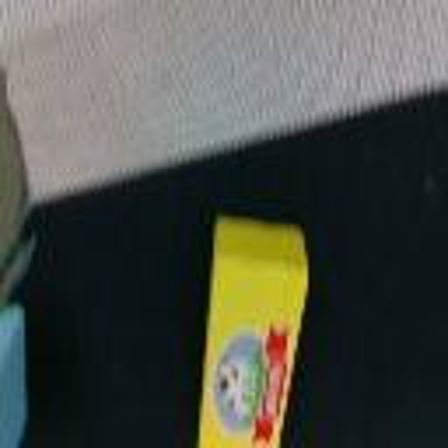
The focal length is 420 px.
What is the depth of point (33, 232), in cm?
17.4
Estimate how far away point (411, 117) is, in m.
0.155
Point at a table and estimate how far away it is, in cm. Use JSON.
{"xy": [376, 264], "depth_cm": 17.7}
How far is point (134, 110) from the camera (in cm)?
15.5
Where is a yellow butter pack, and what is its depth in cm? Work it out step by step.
Location: (260, 334)
Edge pixels: (206, 331), (294, 338)
Span in pixels = √((294 − 206)² + (338 − 331)²) = 88 px
True span ≈ 3.4 cm
Depth = focal length × true span ÷ span in pixels = 420 × 3.4 ÷ 88 = 16.2 cm
